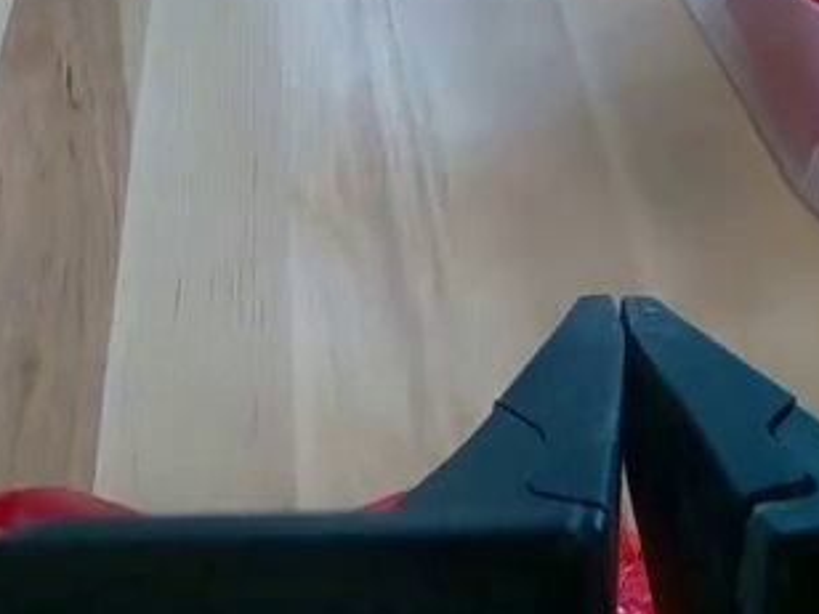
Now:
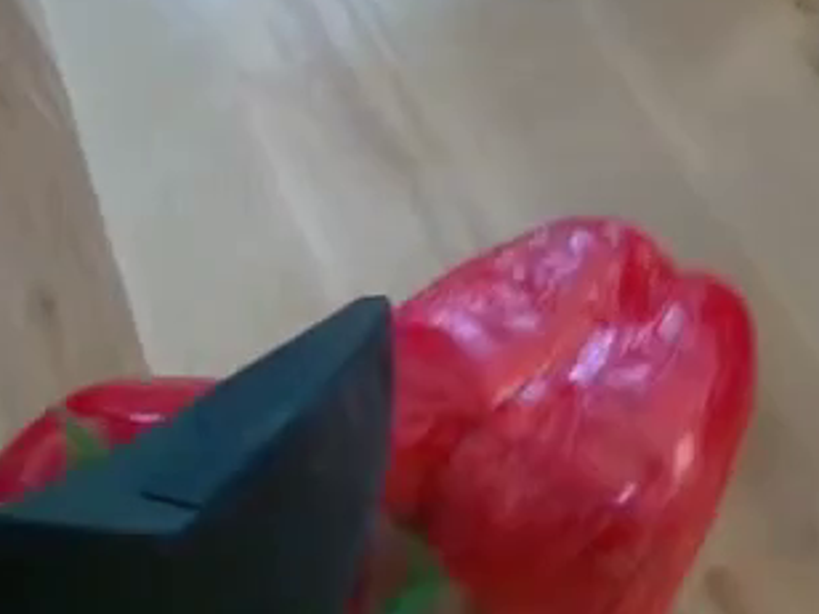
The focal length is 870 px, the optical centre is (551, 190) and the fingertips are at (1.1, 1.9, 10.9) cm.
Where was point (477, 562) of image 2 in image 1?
out of view
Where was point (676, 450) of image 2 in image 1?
out of view
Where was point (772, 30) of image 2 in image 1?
[818, 312]
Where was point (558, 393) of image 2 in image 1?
out of view
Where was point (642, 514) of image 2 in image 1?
out of view
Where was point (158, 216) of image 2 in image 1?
[165, 314]
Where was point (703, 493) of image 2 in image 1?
out of view
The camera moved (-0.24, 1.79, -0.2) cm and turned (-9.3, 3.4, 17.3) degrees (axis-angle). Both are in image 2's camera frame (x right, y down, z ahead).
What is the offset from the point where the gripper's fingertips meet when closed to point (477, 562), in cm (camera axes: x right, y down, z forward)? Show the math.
In image 1: out of view, so can't triangulate
Depth ≈ 12.0 cm
Right of the camera = (x - centre x) · depth / focal length = (477 - 551) · 12.0 / 870 = -1.0 cm
Down from the camera = (y - centre y) · depth / focal length = (562 - 190) · 12.0 / 870 = 5.1 cm
From the fingertips = (right, down, depth) - fingertips = (-1.0, 5.1, 12.0) - (1.1, 1.9, 10.9) = (-2.1, 3.2, 1.1) cm
If I closed now, would that point be between the fingertips? no
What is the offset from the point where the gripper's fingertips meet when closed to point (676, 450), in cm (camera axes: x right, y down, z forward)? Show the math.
In image 1: out of view, so can't triangulate
Depth ≈ 12.8 cm
Right of the camera = (x - centre x) · depth / focal length = (676 - 551) · 12.8 / 870 = 1.8 cm
Down from the camera = (y - centre y) · depth / focal length = (450 - 190) · 12.8 / 870 = 3.8 cm
From the fingertips = (right, down, depth) - fingertips = (1.8, 3.8, 12.8) - (1.1, 1.9, 10.9) = (0.7, 1.9, 1.9) cm
If I closed now, would that point be between the fingertips? no
